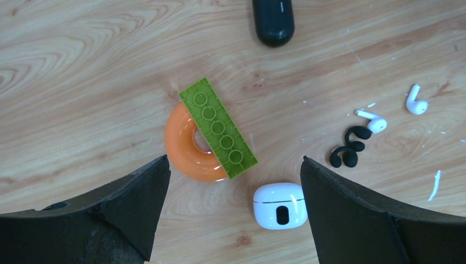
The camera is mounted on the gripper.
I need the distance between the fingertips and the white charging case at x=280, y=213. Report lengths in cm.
Roughly 10.7cm.
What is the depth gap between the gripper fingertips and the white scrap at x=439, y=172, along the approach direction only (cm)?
Roughly 4.3cm.
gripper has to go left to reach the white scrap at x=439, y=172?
No.
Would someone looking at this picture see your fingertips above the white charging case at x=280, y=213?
Yes.
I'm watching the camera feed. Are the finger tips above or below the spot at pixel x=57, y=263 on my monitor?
Above.
